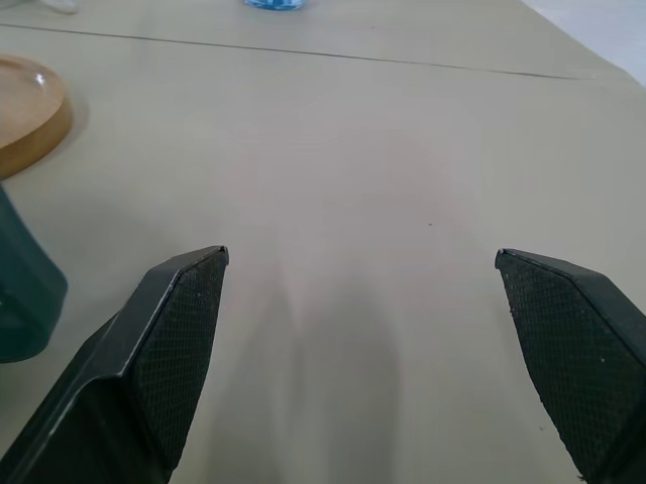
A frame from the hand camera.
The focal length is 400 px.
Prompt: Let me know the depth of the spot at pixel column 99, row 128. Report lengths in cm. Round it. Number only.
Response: 22

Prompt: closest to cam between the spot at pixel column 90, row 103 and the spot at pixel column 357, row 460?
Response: spot at pixel column 357, row 460

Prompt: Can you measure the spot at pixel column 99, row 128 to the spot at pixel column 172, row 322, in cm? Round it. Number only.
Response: 19

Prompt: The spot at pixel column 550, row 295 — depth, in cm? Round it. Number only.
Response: 8

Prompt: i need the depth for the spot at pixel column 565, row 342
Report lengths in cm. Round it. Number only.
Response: 7

